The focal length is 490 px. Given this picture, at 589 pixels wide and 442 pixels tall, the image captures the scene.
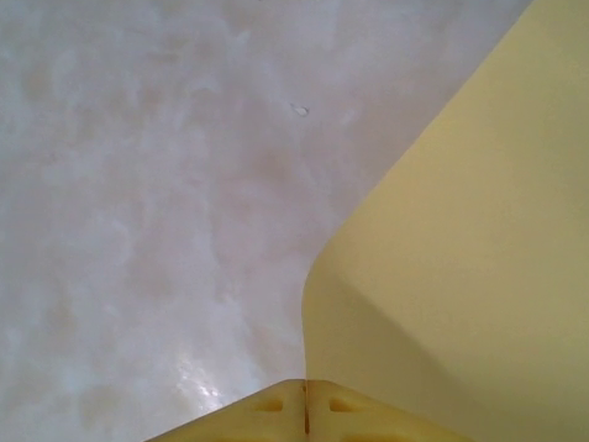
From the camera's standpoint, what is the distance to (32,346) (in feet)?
0.556

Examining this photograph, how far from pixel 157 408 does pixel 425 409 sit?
0.080m

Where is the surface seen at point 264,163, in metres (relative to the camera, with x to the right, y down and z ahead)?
(-0.010, -0.019, 0.163)

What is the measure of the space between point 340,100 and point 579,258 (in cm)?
8.6

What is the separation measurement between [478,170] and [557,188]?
0.066ft

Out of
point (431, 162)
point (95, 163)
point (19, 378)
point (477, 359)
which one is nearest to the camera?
point (477, 359)

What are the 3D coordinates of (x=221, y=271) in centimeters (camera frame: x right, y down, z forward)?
(-2.3, 1.6, 15.5)

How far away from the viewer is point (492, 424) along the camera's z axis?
0.354 feet

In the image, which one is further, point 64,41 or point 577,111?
point 64,41

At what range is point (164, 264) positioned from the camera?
0.162 meters

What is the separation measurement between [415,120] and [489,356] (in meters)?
0.073

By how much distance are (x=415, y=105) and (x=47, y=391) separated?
5.99 inches

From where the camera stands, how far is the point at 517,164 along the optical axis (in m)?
0.127

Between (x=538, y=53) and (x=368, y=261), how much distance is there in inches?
3.00

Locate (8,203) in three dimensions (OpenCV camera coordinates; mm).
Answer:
(-116, -7, 197)

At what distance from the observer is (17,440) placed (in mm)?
159

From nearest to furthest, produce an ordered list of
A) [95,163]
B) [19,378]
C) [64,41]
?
[19,378]
[95,163]
[64,41]

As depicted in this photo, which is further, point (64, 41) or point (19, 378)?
point (64, 41)

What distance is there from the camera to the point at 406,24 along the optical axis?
0.533 feet

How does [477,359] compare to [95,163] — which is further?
[95,163]

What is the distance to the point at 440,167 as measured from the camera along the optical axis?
13.7 cm

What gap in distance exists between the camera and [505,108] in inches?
5.29

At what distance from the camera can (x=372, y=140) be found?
15.2 centimetres
